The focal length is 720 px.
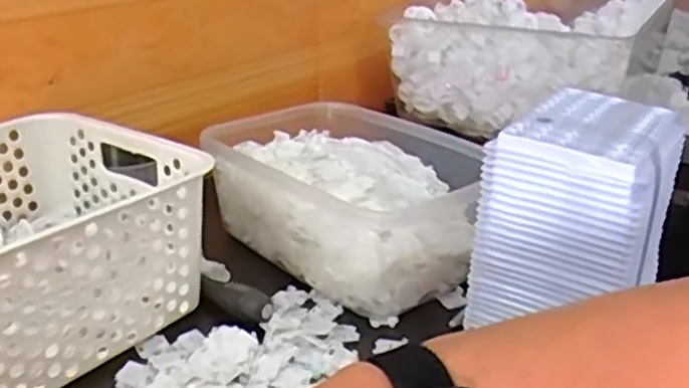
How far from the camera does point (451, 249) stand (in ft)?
1.721

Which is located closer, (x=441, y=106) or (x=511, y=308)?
(x=511, y=308)

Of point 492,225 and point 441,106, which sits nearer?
point 492,225

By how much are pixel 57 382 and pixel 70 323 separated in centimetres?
3.9

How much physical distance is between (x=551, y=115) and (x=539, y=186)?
64 mm

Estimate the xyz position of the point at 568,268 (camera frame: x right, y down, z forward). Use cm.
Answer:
(13.9, 4.6, 44.8)

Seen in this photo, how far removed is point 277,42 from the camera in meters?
0.802

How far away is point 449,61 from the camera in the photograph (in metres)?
0.835

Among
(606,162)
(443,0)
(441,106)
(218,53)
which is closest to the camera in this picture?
(606,162)

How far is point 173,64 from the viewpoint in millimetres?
706

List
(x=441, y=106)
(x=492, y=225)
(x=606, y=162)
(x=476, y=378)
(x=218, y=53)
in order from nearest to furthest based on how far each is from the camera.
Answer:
1. (x=476, y=378)
2. (x=606, y=162)
3. (x=492, y=225)
4. (x=218, y=53)
5. (x=441, y=106)

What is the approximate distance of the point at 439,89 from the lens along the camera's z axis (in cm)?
84.9

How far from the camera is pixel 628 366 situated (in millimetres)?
251

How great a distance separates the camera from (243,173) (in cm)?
57.0

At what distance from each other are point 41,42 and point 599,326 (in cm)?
49.7

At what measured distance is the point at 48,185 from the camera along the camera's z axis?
0.596 metres

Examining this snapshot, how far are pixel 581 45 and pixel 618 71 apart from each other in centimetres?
5.2

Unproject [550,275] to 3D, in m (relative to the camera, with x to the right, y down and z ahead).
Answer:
(0.131, 0.052, 0.457)

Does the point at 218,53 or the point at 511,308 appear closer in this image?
the point at 511,308

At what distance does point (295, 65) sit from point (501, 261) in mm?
459

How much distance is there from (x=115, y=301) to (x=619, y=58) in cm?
61.1

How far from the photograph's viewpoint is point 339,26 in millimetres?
890

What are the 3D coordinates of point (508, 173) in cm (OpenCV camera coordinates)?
(10.1, -1.3, 44.3)
